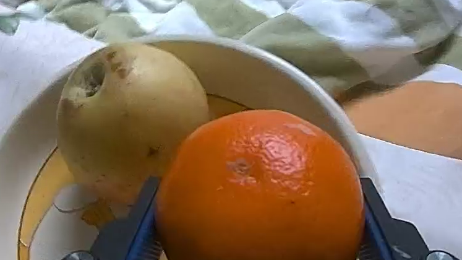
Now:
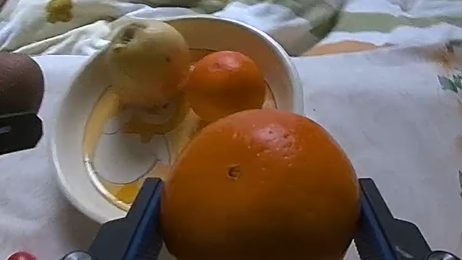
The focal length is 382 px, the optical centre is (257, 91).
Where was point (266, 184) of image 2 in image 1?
moved
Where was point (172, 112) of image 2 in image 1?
hidden
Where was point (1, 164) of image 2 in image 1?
out of view
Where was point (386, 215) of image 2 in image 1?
on the gripper
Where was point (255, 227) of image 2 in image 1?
moved
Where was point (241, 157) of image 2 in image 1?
moved
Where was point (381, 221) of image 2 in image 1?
on the gripper
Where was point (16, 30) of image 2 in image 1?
out of view
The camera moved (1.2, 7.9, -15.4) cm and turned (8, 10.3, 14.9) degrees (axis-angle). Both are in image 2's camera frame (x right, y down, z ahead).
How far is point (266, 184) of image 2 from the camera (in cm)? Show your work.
Match in image 1: it moved, so can't triangulate
Estimated depth ≈ 9.2 cm
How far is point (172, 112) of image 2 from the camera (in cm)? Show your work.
Match in image 1: hidden, so can't triangulate
Estimated depth ≈ 30.8 cm
